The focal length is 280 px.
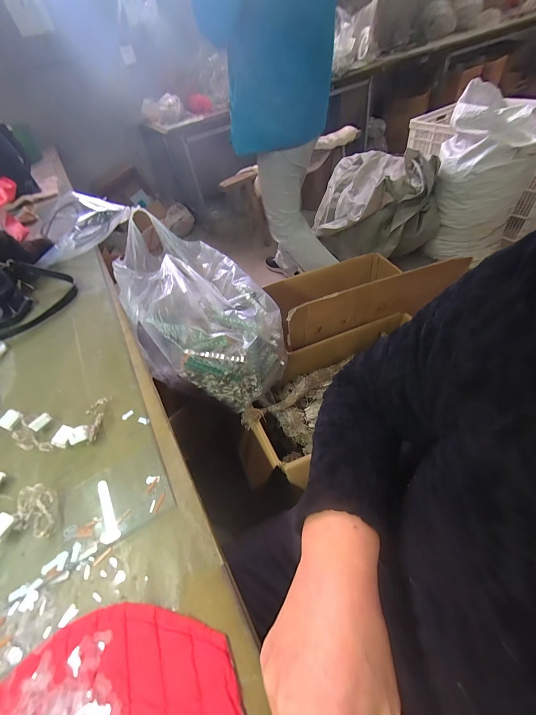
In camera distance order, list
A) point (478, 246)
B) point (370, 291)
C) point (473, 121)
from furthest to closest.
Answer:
point (478, 246)
point (473, 121)
point (370, 291)

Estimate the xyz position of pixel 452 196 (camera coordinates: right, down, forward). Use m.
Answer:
(0.888, -0.773, 1.371)

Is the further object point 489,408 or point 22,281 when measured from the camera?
point 22,281

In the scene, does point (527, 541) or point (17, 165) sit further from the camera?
point (17, 165)

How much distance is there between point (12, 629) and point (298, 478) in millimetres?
400

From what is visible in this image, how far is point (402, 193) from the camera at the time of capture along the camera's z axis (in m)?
1.357

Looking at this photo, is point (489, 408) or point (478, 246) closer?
point (489, 408)

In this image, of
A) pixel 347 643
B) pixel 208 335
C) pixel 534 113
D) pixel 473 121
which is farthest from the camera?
pixel 473 121

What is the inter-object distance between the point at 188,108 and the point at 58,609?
262.4 cm

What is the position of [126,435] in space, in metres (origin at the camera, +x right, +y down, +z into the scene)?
(-0.206, 0.114, 0.414)

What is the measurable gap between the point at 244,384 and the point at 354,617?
436 millimetres

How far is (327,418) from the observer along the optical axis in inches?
12.00

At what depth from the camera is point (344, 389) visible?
322mm

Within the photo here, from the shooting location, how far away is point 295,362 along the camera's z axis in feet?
2.380

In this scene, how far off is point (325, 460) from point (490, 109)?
1.825 metres

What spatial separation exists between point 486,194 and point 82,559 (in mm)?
1933

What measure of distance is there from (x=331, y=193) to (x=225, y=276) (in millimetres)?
1306

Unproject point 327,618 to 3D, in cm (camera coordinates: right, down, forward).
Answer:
(3.7, 16.1, 17.6)

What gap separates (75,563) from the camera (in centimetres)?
31.9

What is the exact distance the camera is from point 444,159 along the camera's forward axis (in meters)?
1.341

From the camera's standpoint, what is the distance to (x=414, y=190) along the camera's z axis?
1.353 metres

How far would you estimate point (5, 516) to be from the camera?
34.4cm

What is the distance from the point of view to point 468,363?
0.590 ft
